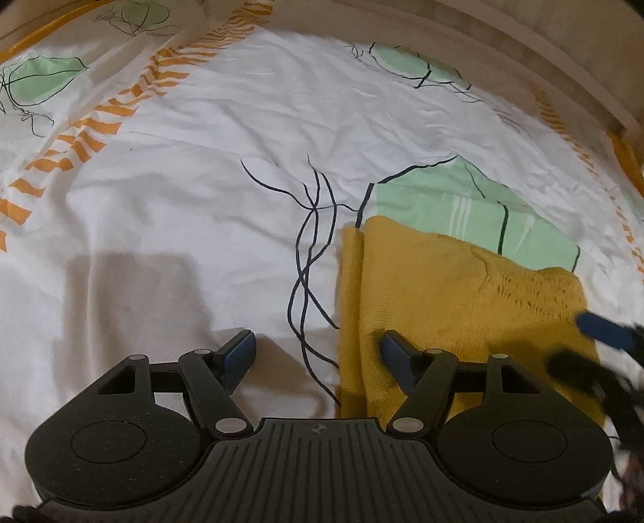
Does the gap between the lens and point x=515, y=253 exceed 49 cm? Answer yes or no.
No

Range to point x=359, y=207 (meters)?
0.227

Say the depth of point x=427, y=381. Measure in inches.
3.2

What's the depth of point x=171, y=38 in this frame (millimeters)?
360

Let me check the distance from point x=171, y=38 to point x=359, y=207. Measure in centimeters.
47.8

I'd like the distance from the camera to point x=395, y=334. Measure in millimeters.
134

